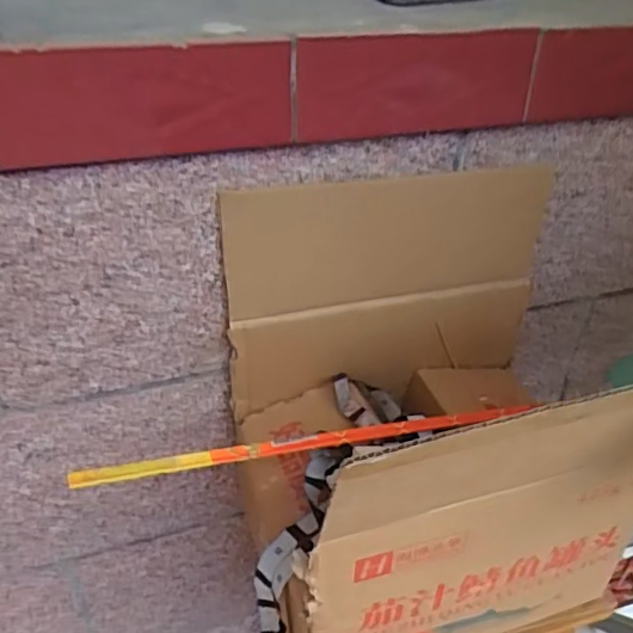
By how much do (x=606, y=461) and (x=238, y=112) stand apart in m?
0.350

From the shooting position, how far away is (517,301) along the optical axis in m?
0.661

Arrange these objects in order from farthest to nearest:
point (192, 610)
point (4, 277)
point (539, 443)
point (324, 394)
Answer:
point (192, 610), point (324, 394), point (4, 277), point (539, 443)

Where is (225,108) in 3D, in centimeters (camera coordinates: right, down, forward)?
(-6.0, -13.9, 47.7)

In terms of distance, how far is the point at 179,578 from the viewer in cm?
75.1

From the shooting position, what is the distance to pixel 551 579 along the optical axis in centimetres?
53.8

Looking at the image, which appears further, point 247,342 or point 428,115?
point 247,342

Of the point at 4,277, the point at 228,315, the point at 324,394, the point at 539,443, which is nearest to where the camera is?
the point at 539,443

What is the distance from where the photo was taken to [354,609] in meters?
0.461

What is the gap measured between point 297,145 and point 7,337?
0.868 ft

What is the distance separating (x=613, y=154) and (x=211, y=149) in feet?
1.228

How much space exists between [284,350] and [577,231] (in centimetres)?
31.1

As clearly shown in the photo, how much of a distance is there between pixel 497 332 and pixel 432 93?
0.844ft

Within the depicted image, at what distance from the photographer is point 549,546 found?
1.646 feet

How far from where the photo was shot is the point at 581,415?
35.9cm

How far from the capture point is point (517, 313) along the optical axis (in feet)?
2.198

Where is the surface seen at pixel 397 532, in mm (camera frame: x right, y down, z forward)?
(53, 140, 421)

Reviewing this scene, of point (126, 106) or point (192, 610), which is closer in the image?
point (126, 106)

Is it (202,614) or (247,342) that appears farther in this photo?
(202,614)

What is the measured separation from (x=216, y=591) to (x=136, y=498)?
202mm

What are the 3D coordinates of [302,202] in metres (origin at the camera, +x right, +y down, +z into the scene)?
(-0.010, -0.089, 0.552)

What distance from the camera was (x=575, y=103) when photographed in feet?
1.907

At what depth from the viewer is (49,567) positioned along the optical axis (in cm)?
68.1
